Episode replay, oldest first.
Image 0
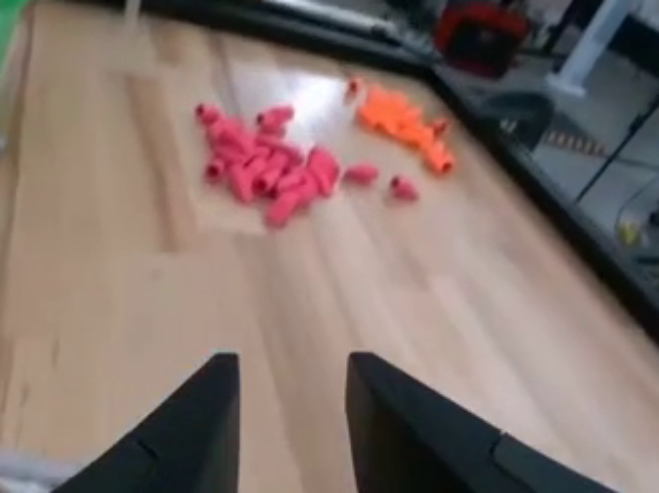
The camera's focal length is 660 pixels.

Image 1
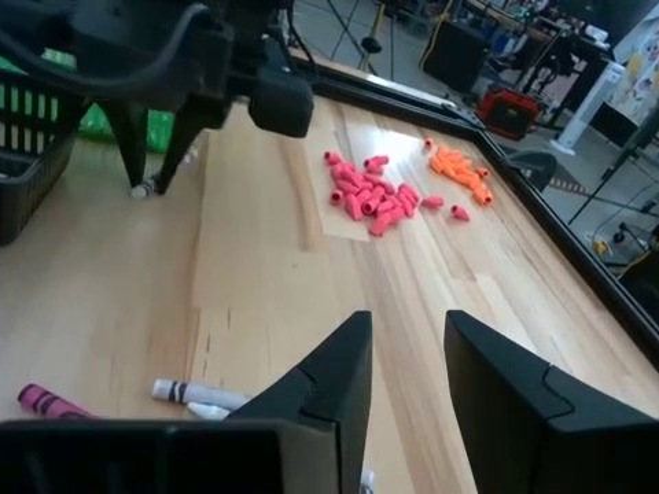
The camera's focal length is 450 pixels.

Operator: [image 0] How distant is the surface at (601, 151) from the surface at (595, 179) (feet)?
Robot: 1.5ft
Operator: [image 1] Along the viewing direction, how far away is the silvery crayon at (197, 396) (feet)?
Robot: 0.7ft
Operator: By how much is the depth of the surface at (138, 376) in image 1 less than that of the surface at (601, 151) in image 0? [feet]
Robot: 10.8ft
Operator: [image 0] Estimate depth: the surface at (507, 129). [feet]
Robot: 2.0ft
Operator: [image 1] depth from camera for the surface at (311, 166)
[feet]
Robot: 1.4ft
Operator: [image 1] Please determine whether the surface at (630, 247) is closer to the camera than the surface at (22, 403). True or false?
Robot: False
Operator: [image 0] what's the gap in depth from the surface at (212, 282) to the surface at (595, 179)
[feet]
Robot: 9.2ft
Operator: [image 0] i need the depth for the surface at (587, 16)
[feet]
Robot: 12.5ft
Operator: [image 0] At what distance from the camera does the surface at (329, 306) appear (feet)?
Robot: 1.1ft
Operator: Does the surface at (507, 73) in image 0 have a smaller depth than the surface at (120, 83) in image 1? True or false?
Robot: False
